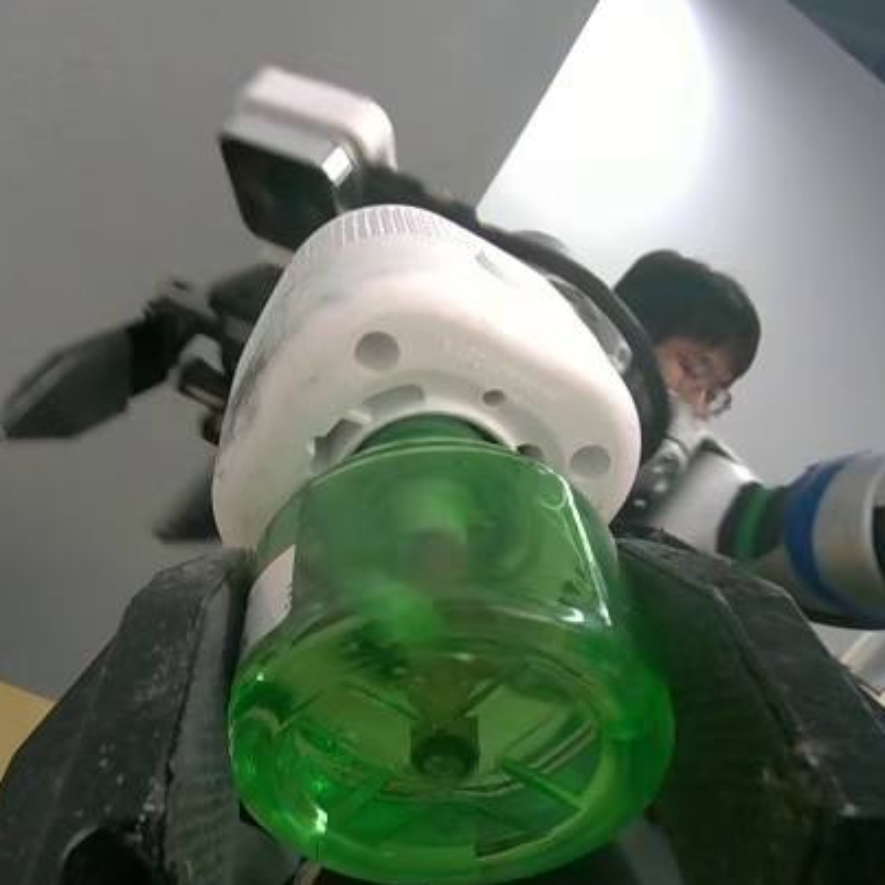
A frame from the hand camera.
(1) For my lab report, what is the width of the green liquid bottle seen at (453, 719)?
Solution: It's about 3.9 centimeters across.
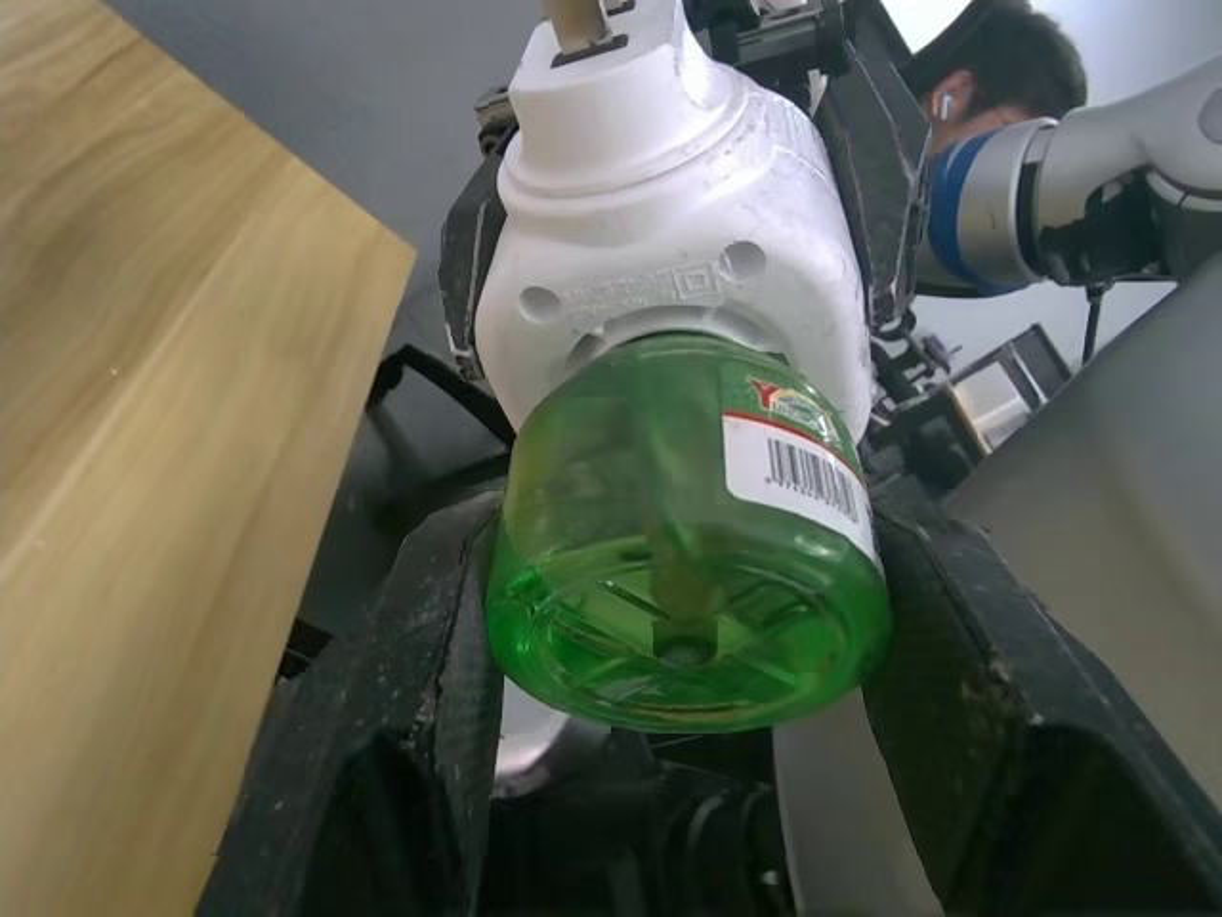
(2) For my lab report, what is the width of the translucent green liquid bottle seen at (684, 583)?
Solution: It's about 3.7 centimeters across.
